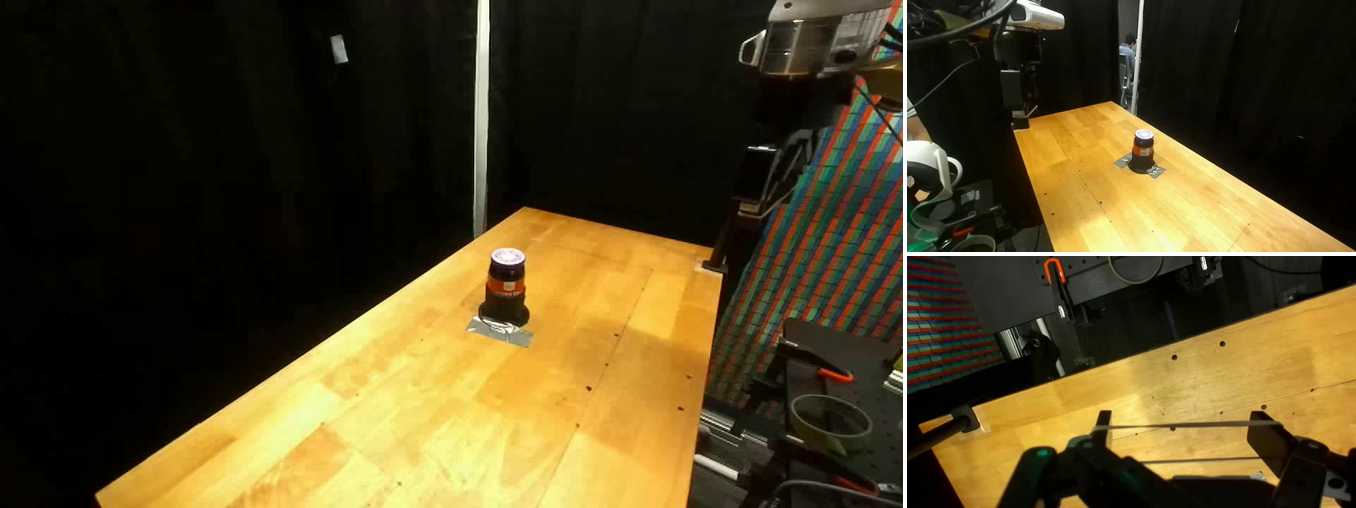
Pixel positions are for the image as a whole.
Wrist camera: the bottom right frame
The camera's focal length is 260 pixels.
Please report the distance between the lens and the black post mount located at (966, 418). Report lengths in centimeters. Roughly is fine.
Approximately 53 cm.

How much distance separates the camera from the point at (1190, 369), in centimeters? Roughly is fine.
It's about 45 cm away.

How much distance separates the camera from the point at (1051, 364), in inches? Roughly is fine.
59 in or so.

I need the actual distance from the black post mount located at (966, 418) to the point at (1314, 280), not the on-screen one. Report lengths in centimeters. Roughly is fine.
Around 148 cm.

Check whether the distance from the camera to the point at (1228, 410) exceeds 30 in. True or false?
false

